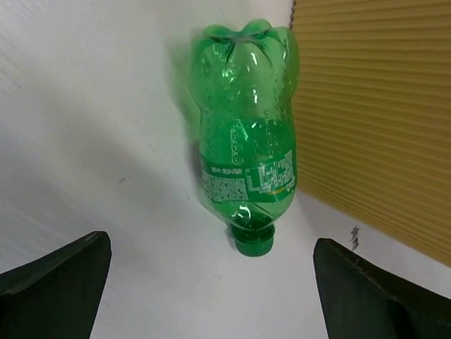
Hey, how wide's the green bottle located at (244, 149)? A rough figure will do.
6 cm.
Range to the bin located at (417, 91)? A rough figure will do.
19 cm.
